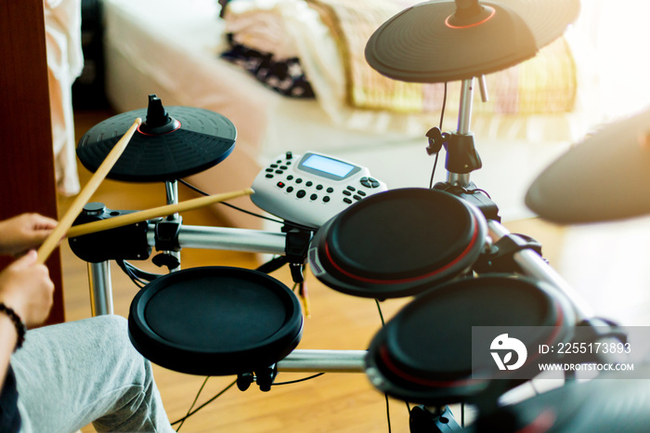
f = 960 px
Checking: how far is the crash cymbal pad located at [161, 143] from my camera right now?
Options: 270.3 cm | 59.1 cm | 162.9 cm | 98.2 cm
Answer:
162.9 cm
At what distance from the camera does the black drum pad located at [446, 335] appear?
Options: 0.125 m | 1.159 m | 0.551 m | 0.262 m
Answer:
1.159 m
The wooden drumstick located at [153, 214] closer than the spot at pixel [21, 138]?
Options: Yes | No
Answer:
Yes
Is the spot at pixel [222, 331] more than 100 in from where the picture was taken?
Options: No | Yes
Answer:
No
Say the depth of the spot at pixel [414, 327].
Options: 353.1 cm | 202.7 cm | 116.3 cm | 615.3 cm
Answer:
116.3 cm
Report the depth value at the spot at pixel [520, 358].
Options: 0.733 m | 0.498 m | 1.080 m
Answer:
1.080 m
